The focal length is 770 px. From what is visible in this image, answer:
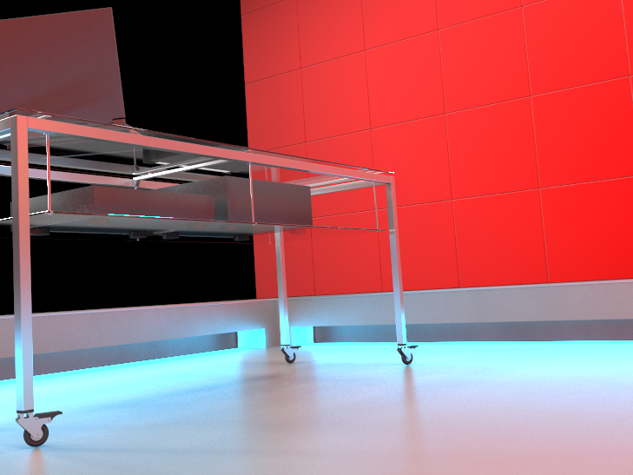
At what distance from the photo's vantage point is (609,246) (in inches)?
155

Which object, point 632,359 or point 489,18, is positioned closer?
point 632,359

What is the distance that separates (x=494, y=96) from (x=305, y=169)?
2.25 m

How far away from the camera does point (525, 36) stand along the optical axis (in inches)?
165

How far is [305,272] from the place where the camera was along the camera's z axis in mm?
5017

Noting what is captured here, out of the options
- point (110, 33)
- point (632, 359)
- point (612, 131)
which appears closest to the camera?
point (110, 33)

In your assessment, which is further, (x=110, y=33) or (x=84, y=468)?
(x=110, y=33)

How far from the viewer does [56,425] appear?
1.79m

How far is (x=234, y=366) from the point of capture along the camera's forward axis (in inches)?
122

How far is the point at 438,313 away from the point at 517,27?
1712 millimetres

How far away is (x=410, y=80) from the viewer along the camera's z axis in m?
4.60

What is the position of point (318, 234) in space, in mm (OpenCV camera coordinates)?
(5, -12, 2682)

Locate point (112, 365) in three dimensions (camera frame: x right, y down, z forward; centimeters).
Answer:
(-92, 58, 346)

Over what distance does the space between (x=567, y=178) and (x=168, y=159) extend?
8.26 feet

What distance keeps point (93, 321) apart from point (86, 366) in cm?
30

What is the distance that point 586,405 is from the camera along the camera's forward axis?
170 cm

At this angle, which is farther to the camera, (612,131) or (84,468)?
(612,131)

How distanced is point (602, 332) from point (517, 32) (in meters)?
1.75

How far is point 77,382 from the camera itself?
2764mm

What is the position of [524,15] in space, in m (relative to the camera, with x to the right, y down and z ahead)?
(1.13, -1.20, 4.20)

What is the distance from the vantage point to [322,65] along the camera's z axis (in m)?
4.97

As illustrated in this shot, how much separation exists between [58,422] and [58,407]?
0.93 ft

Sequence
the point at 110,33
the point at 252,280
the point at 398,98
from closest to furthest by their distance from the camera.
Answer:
the point at 110,33
the point at 398,98
the point at 252,280
